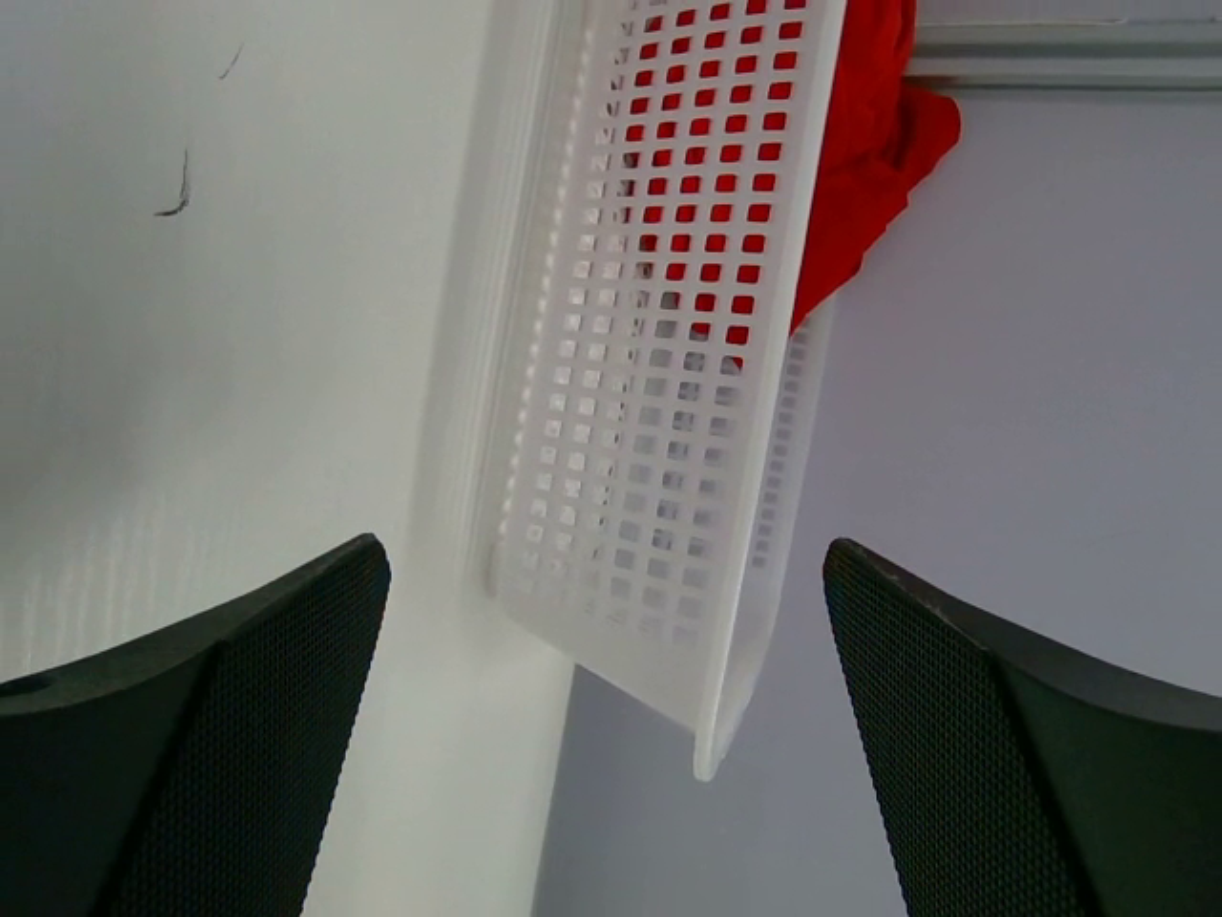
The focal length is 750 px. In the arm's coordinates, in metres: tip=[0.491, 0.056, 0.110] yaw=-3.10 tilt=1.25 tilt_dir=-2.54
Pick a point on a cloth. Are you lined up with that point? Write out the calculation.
Cloth: at (888, 132)
Where the gripper would land if lowered vertically: (248, 480)
Offset right in the image: about 0.380 m
Offset up in the image: about 0.101 m
Image right, in the arm's axes = (cos(yaw), sin(yaw)) = (cos(-3.10), sin(-3.10)) = (-0.999, -0.042)
Image up, in the arm's axes = (-sin(yaw), cos(yaw)) = (0.042, -0.999)
Move = offset right * image right + offset up * image up = 0.380 * (-0.999, -0.042) + 0.101 * (0.042, -0.999) = (-0.375, -0.117) m
Target = tip + move = (0.491, 0.056) + (-0.375, -0.117) = (0.116, -0.061) m
Distance to move = sqrt((-0.375)^2 + (-0.117)^2) = 0.393 m
Lined up (within 0.02 m)? 0.393 >= 0.02, so no
